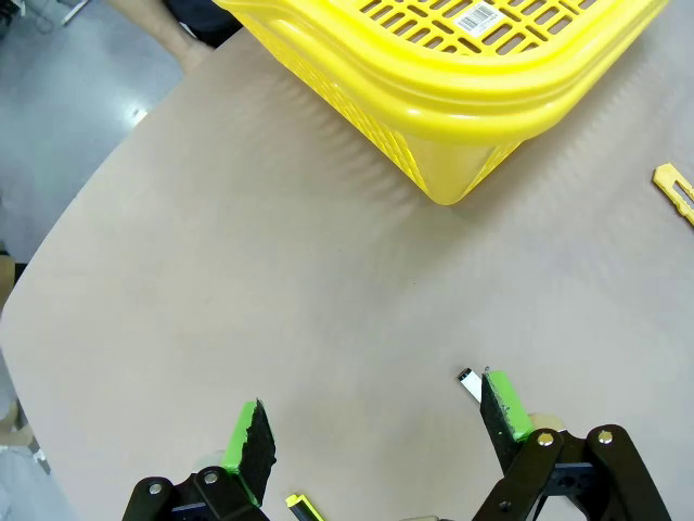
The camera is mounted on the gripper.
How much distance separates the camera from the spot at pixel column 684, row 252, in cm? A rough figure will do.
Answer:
21 centimeters.
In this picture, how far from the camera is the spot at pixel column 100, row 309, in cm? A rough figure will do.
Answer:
29 centimeters.
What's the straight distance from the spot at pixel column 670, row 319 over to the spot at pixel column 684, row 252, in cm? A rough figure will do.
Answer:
5 centimeters.
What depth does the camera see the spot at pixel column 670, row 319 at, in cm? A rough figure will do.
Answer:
20 centimeters.
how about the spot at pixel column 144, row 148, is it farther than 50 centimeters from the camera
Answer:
No.
